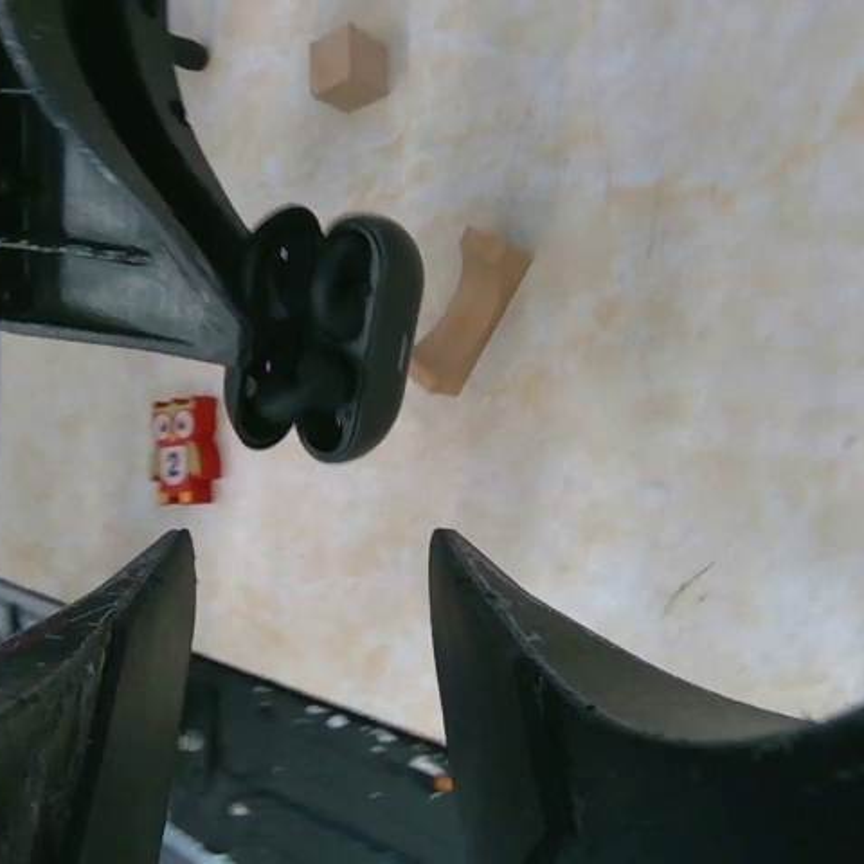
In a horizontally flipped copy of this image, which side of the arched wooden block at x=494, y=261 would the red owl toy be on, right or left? right
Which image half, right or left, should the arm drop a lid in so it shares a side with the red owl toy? left
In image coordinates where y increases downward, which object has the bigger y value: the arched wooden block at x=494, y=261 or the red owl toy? the red owl toy
